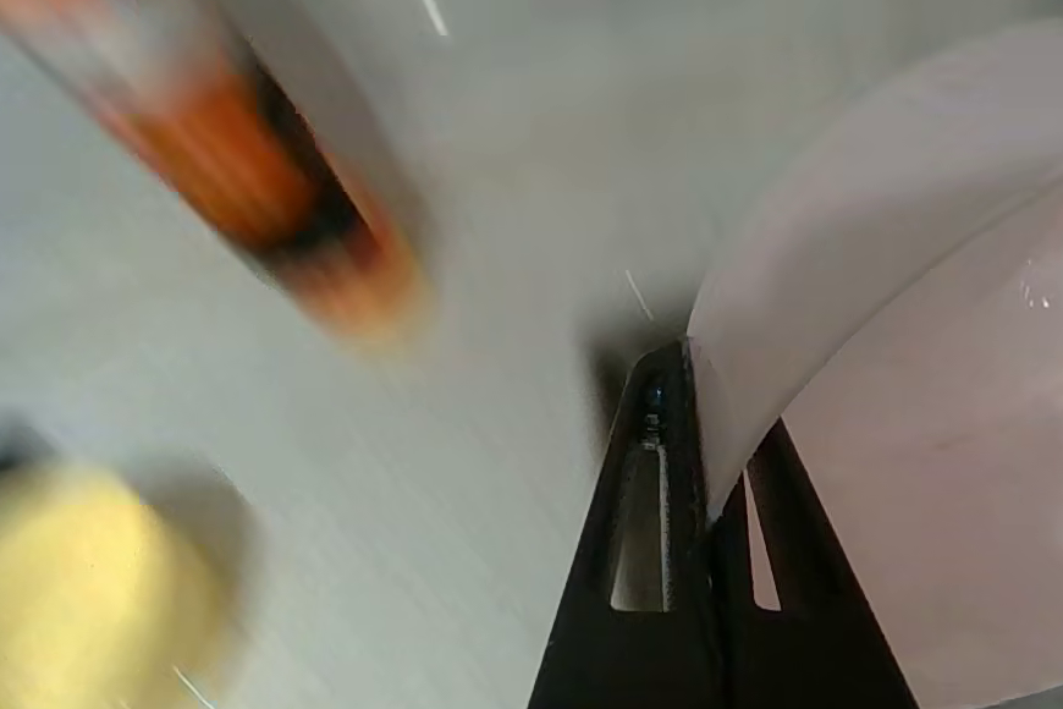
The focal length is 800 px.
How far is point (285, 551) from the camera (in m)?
0.320
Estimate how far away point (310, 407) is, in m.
0.343
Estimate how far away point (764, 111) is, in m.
0.356
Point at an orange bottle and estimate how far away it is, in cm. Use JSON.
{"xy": [171, 81], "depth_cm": 23.6}
